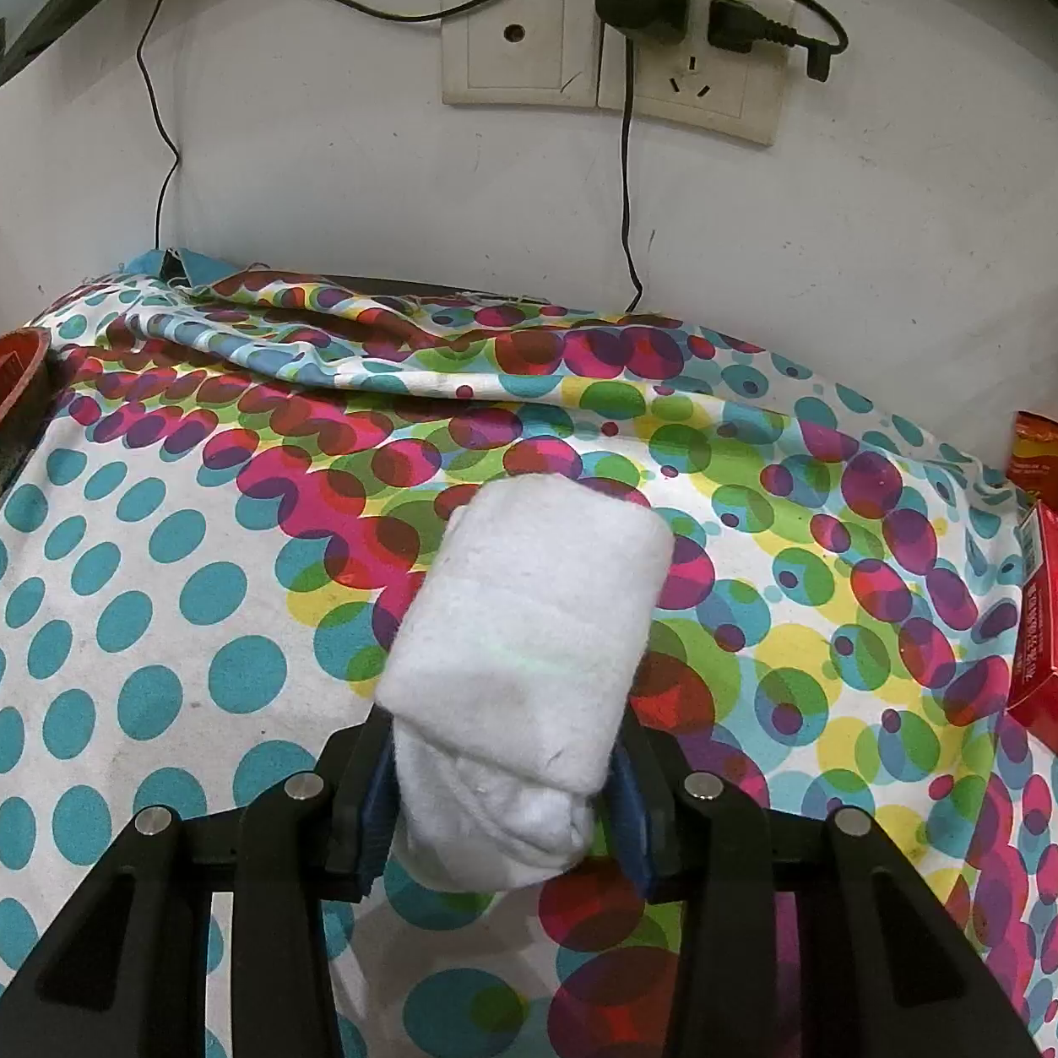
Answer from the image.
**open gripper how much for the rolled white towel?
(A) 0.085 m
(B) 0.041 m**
B

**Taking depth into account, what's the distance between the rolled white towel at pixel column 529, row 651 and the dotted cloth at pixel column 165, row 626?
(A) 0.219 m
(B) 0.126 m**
B

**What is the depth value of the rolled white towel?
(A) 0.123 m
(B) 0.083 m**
B

